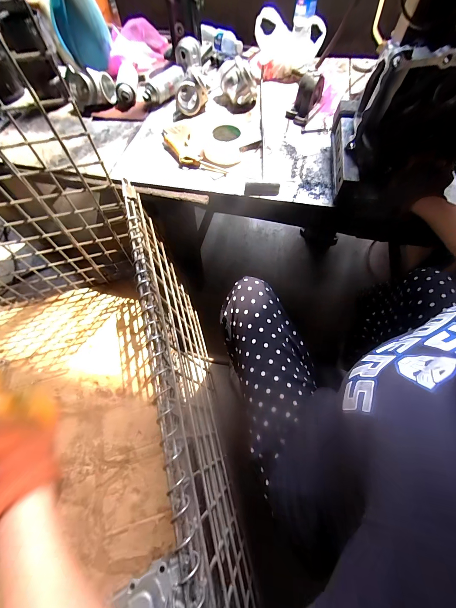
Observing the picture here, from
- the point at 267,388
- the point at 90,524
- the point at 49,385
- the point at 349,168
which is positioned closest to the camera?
the point at 267,388

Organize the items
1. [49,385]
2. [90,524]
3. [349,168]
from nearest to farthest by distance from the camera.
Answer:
[349,168]
[90,524]
[49,385]

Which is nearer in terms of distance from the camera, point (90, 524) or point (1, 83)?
point (90, 524)

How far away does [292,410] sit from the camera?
419 mm

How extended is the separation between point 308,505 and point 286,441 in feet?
0.355

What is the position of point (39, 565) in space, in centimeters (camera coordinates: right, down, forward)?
(-14.7, 20.4, 19.3)

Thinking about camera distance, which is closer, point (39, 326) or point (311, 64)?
point (39, 326)

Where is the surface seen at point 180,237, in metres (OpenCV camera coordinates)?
(-0.159, -0.222, 0.825)

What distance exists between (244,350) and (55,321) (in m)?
0.677

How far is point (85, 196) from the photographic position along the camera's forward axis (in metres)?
0.561

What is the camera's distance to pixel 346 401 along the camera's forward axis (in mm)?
212

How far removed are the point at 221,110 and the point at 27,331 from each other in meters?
0.923

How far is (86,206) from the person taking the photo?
1.913ft

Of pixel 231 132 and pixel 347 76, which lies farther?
pixel 347 76

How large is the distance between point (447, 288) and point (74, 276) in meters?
0.976

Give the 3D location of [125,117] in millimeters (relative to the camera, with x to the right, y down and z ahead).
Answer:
(-302, -552, 730)

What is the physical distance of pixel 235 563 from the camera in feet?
1.386

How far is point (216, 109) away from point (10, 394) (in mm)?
887

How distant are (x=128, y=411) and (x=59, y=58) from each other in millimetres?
1051

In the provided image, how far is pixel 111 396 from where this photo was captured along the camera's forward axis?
701 mm

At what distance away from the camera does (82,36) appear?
72.8 centimetres

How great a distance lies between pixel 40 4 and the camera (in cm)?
65.0

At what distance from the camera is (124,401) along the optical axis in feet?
2.285
